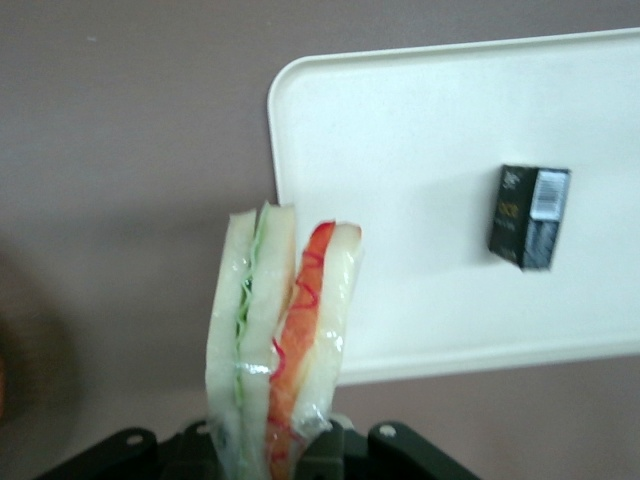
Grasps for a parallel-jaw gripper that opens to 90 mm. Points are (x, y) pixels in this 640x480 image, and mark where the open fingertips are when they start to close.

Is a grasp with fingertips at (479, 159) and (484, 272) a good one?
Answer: No

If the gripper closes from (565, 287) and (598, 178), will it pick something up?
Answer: No

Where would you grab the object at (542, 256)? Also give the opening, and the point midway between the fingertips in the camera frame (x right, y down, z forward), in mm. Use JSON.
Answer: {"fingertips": [[508, 269], [529, 156]], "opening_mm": 84, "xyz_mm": [144, -22, 284]}

